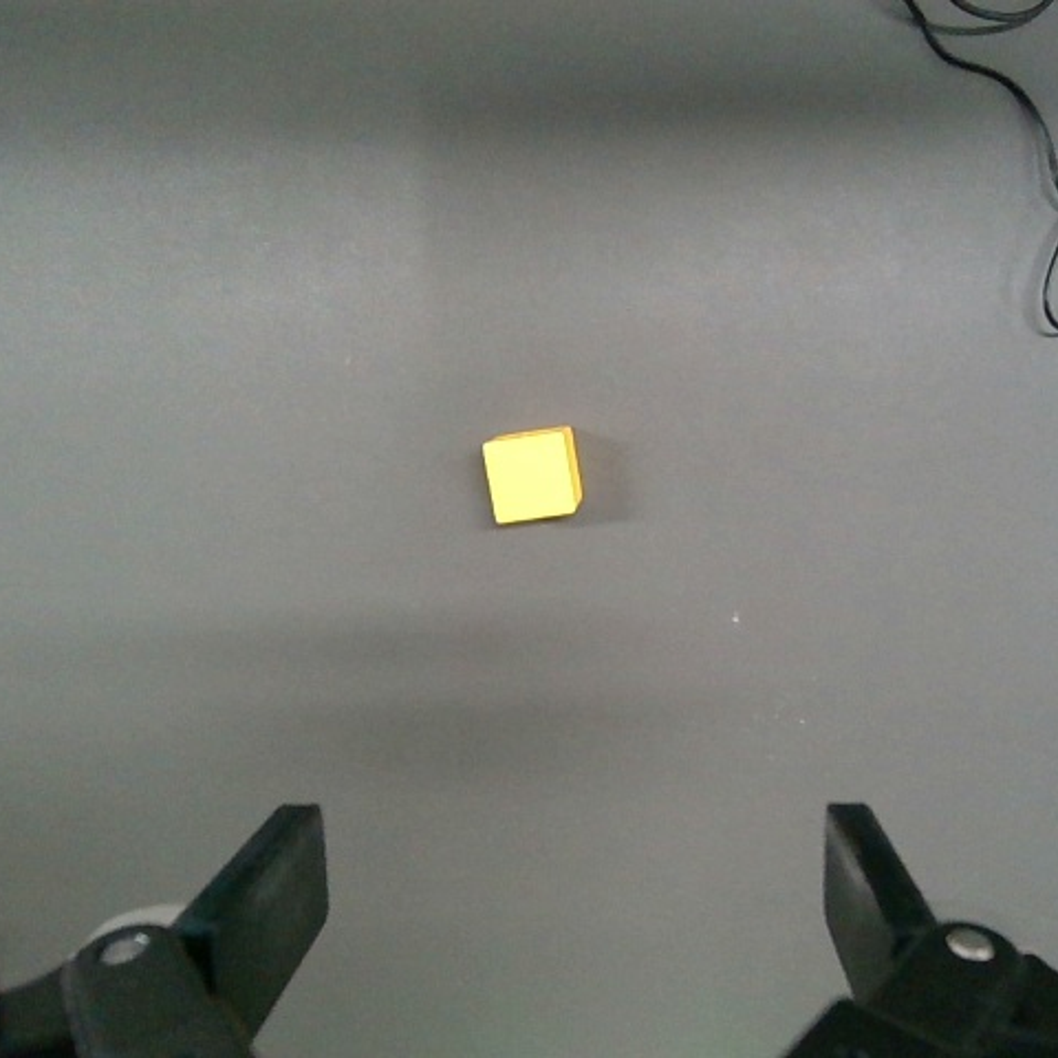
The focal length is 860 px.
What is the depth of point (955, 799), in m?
0.59
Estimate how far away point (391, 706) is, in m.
0.60
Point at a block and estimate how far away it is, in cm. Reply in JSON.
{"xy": [532, 468], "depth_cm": 51.6}
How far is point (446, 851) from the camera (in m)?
0.62
